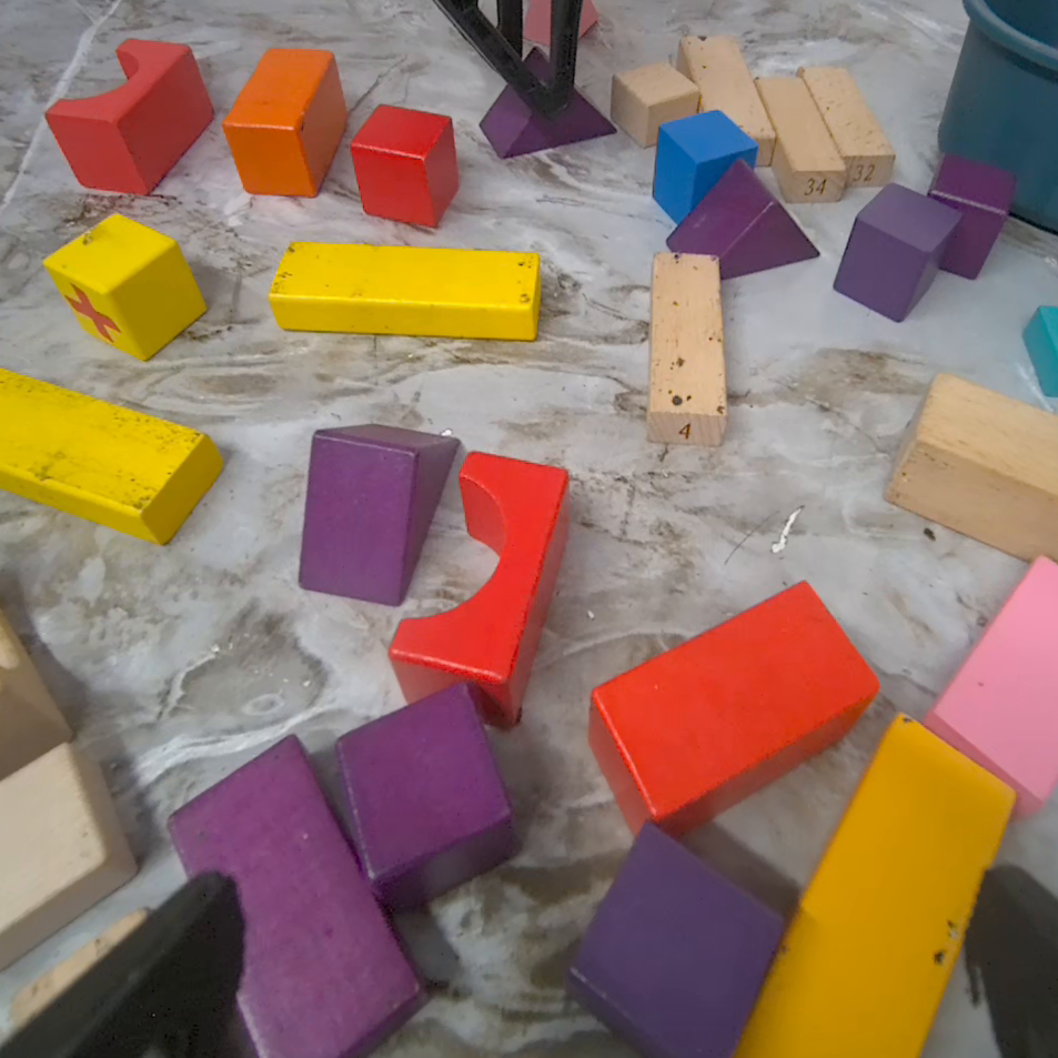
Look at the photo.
Q: Quick one: is the purple cube at x=681, y=939 under 2 inches wide?
A: Yes.
Q: What's the spatial distance between the plain wooden block at x=1007, y=472 and the purple cube at x=681, y=939? Roughly is fine. Tell me briefly.
A: Somewhere around 6 inches.
